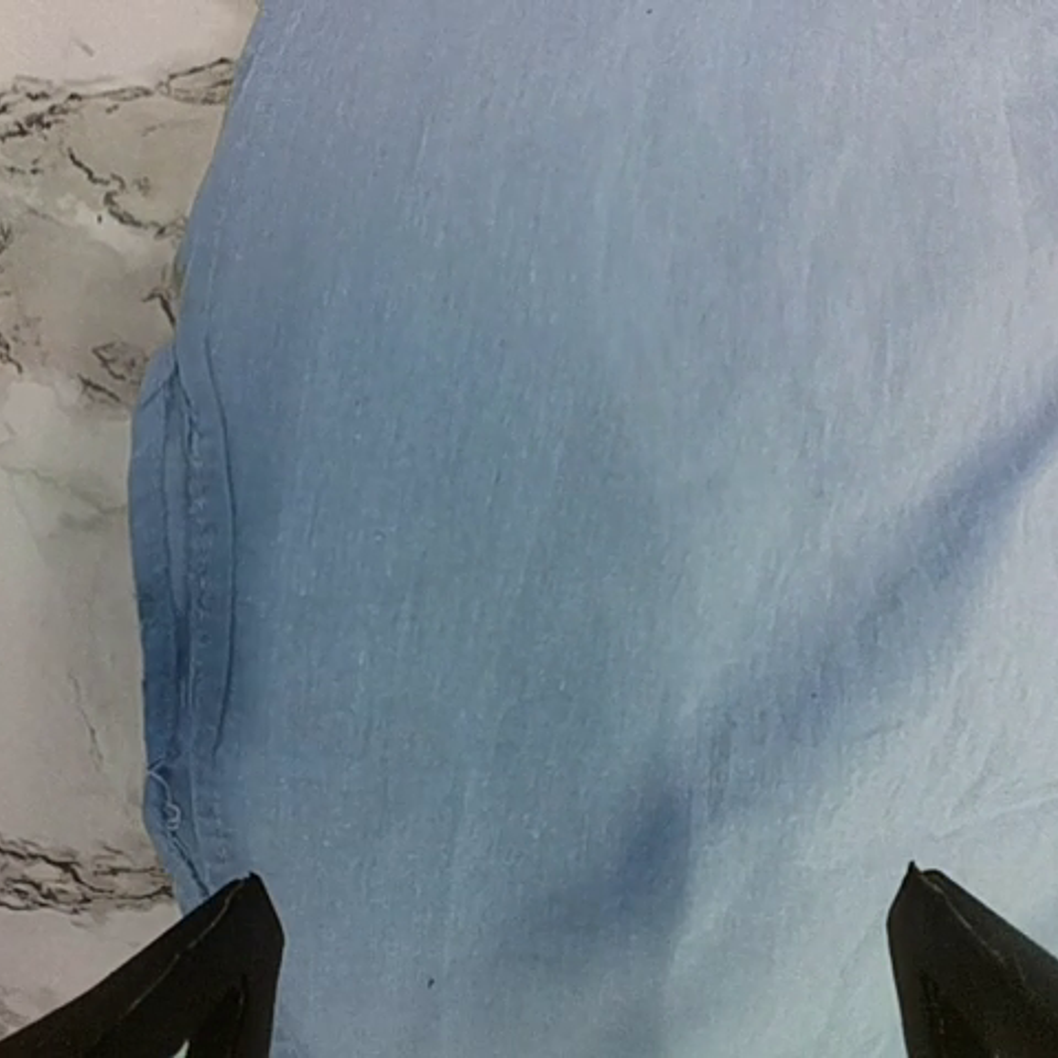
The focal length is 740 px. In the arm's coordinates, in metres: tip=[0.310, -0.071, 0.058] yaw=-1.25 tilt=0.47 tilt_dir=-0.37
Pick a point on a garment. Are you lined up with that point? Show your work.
Garment: pixel (699, 430)
Going straight down, the gripper lands at: (504, 792)
Gap right in the picture ≈ 0.044 m
Gap up in the picture ≈ 0.071 m
Picture right, in the arm's axes = (cos(yaw), sin(yaw)) = (cos(-1.25), sin(-1.25)) = (0.315, -0.949)
Picture up, in the arm's axes = (-sin(yaw), cos(yaw)) = (0.949, 0.315)
Move = gap right * picture right + gap up * picture up = 0.044 * (0.315, -0.949) + 0.071 * (0.949, 0.315) = (0.081, -0.019) m
Target = tip + move = (0.310, -0.071) + (0.081, -0.019) = (0.391, -0.090) m
Length of the move = sqrt(0.081^2 + (-0.019)^2) = 0.083 m
Lined up (within 0.02 m)? 0.083 >= 0.02, so no
